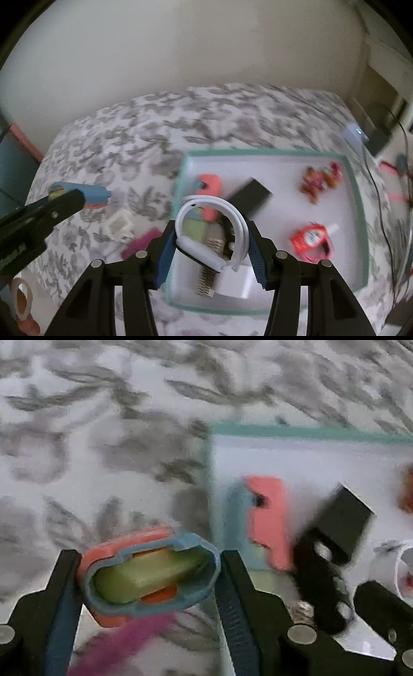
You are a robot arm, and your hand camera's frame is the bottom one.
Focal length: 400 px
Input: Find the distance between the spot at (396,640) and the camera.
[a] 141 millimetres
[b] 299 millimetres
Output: a
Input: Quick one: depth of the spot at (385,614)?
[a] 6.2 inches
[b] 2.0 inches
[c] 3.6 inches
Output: a
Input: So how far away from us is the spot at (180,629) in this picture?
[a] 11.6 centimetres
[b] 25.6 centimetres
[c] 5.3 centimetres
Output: b
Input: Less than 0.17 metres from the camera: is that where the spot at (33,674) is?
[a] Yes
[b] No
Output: a
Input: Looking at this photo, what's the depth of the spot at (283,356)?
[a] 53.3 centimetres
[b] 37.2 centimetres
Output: b
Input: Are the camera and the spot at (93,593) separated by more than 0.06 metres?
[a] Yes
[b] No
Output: a
